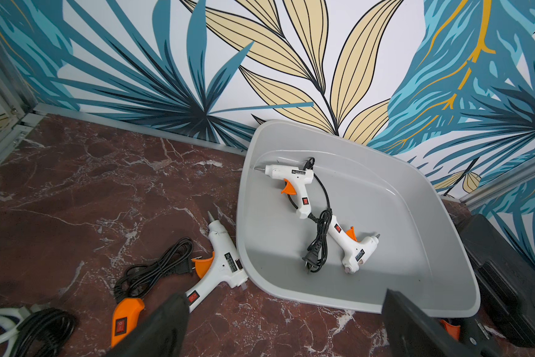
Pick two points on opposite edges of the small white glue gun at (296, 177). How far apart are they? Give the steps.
True span ≈ 7.2 cm
Opposite edges: (281, 192), (306, 169)
Span in the image = √((306 - 281)² + (192 - 169)²) = 34 px
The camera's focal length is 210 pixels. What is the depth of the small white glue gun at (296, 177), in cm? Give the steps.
Distance from the camera = focal length × true span / span in the image = 210 × 7.2 / 34 = 44.5 cm
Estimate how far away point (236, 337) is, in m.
0.290
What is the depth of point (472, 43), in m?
0.356
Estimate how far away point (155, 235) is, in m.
0.323
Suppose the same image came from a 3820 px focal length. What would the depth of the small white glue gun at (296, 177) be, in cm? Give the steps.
Distance from the camera = focal length × true span / span in the image = 3820 × 7.2 / 34 = 808.9 cm
